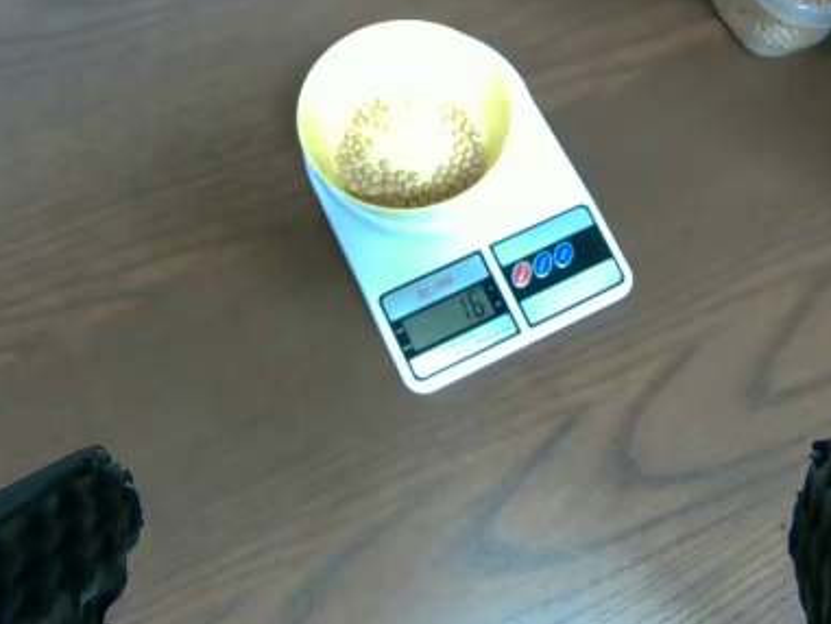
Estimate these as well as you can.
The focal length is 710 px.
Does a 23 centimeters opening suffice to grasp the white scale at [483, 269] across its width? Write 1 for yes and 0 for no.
1
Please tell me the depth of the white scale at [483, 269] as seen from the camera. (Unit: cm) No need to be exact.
About 42 centimeters from the camera.
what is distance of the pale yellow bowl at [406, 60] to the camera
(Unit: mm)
It's about 423 millimeters away.
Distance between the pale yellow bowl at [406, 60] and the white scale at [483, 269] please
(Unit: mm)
Straight line: 133 millimeters.
